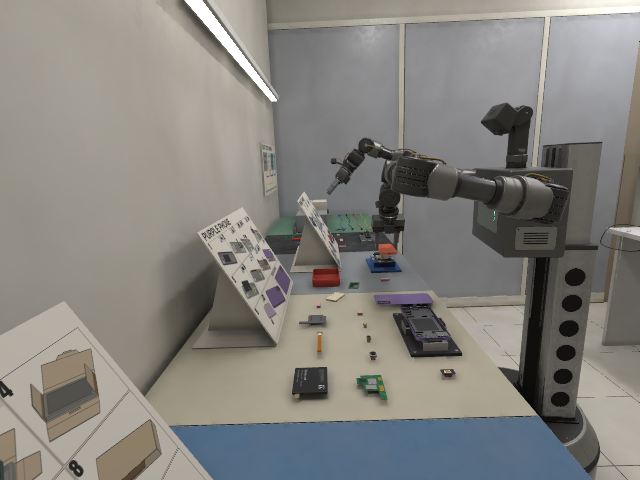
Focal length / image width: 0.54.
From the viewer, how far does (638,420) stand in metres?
1.597

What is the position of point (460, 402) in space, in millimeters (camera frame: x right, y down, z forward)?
(233, 270, 586)

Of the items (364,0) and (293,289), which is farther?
(364,0)

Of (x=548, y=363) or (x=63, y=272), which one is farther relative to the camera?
(x=548, y=363)

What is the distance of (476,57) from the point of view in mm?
2472

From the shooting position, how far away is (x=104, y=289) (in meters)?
0.558

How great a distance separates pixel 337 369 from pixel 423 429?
20.4 cm

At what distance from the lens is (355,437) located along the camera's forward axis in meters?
0.521

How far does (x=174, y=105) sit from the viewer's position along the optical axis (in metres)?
0.850

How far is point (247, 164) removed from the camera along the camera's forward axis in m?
1.645

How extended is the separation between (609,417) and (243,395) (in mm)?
1852

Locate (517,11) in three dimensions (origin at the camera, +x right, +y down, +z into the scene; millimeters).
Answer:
(1356, -1569, 2425)

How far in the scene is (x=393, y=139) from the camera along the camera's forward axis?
8.518 feet

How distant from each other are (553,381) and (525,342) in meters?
0.181

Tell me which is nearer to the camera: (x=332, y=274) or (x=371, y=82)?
(x=332, y=274)

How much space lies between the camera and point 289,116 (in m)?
2.568

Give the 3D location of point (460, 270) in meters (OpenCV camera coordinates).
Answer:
(1.118, 0.243, 2.809)

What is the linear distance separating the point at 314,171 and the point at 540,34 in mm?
1818

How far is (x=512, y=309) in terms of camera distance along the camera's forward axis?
2.788 meters

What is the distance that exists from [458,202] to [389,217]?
67.09 inches

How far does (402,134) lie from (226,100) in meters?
1.600

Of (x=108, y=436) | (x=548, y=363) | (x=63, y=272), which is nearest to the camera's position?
(x=108, y=436)

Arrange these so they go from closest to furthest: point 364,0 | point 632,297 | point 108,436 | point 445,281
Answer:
point 108,436, point 632,297, point 364,0, point 445,281
